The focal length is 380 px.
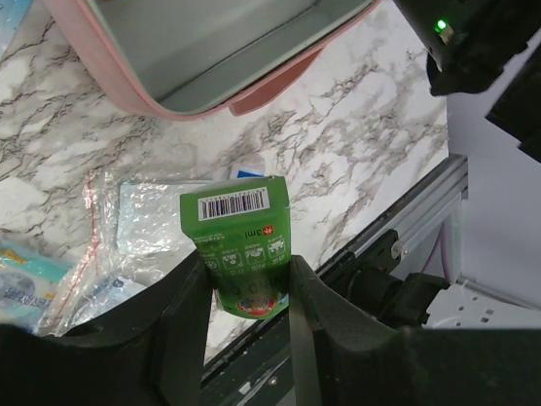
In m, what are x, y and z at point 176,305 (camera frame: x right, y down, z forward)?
(-0.022, 0.024, 0.089)

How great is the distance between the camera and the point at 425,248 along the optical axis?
0.677m

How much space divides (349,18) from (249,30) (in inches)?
3.52

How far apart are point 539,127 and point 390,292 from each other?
0.388m

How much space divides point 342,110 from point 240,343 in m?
0.304

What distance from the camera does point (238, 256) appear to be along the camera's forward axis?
0.403 ft

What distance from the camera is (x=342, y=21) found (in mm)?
311

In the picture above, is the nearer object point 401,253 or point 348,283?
point 348,283

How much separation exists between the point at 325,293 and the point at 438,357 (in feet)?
0.219

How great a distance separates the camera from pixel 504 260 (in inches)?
28.60

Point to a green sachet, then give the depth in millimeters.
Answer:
(238, 244), 119 millimeters

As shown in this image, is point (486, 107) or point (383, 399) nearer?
point (383, 399)

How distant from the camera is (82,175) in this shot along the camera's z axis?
292 millimetres

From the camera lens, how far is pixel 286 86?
31.8 cm

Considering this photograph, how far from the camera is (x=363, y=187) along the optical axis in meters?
0.523

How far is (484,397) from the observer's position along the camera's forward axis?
0.030 meters

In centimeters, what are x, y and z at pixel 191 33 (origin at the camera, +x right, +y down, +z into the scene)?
(-6.6, -14.0, 31.7)

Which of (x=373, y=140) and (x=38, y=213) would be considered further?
(x=373, y=140)
